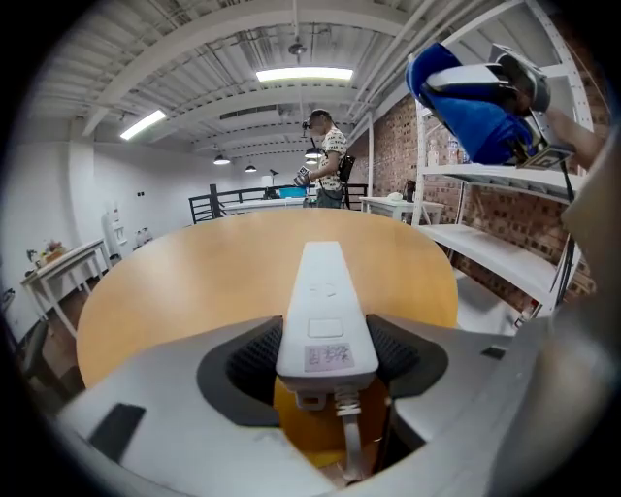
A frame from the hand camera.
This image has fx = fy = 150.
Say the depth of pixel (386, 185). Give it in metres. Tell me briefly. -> The scene depth at pixel (386, 185) is 2.48 m.
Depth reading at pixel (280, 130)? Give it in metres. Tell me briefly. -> The distance between the lens and pixel (280, 130) is 3.18 m.
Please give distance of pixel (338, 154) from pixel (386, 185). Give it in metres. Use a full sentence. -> Taking depth into account, pixel (338, 154) and pixel (386, 185) are 1.78 m apart.
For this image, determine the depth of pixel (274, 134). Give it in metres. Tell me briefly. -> The distance from the camera to pixel (274, 134) is 3.21 m.
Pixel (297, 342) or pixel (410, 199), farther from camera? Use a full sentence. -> Out of pixel (297, 342) and pixel (410, 199), the one further from the camera is pixel (410, 199).
